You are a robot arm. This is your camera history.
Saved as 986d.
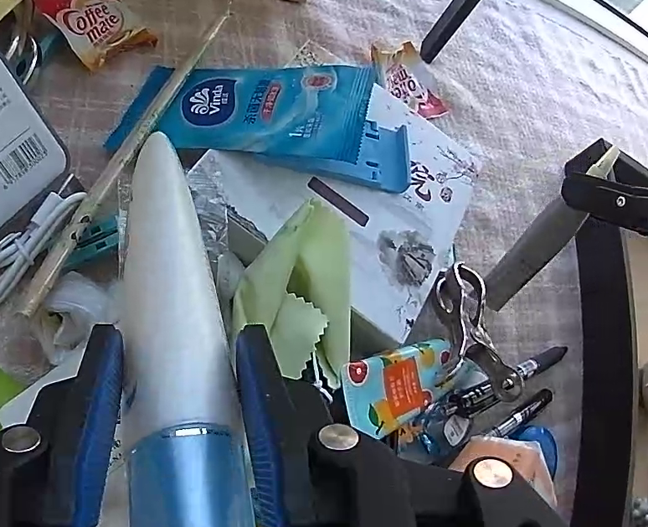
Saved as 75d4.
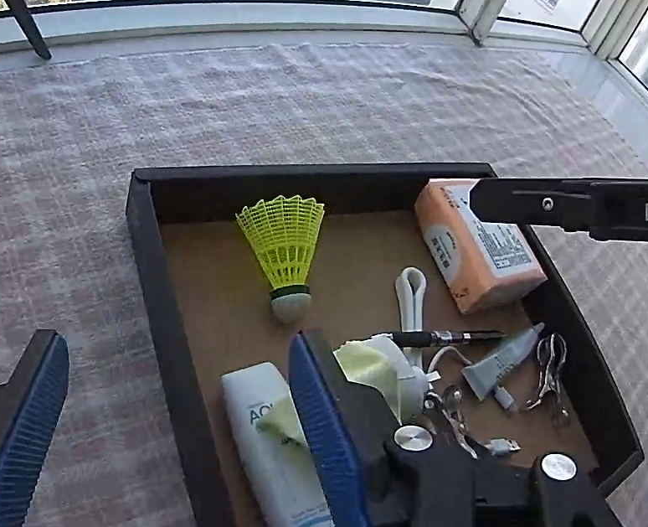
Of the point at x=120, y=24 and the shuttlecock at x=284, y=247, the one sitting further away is the point at x=120, y=24.
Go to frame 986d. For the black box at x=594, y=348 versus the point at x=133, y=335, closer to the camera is the point at x=133, y=335.
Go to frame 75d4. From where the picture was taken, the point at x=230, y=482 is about 274 mm away.
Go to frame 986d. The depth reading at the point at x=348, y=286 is 208 mm.
